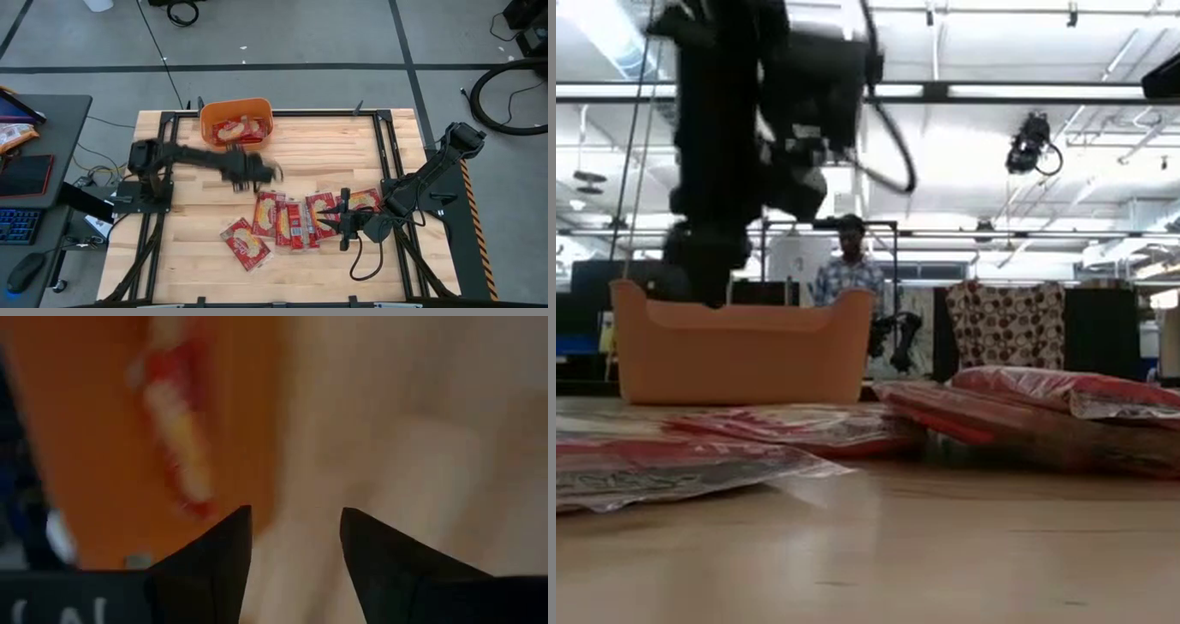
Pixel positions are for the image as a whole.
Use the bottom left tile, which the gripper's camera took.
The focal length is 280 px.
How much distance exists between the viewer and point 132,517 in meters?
0.265

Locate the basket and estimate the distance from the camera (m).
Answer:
(95, 444), 0.249 m

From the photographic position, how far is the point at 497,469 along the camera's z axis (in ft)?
0.495

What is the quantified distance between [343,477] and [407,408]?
0.216 ft

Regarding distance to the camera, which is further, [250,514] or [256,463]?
[256,463]

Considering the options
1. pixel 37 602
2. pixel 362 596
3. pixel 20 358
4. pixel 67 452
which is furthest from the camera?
pixel 67 452

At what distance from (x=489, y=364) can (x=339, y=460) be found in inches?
4.00

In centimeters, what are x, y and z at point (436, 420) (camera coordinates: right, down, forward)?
(9.4, -3.1, 16.1)

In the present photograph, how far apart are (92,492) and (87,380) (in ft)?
0.324

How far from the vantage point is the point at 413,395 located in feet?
0.539

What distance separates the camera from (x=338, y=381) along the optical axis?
188mm

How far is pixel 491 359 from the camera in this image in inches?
5.44

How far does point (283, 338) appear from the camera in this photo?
7.91 inches

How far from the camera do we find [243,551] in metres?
0.086

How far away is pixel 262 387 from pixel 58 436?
0.174m

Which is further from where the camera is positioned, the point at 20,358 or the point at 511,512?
the point at 20,358

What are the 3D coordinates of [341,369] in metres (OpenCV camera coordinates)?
(0.044, -0.069, 0.184)

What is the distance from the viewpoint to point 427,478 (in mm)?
174
